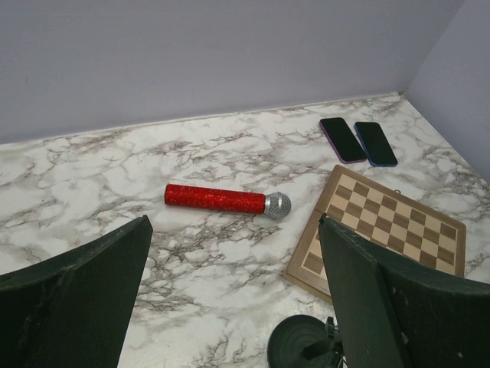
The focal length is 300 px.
Were the red glittery tube dragged directly away from the gripper, would it drift left or right in this view? Format: JSON
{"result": "left"}
If the gripper's shell got scuffed by the red glittery tube, which side, left or right in the camera's view, would the scuff most likely be on? Format: JSON
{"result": "left"}
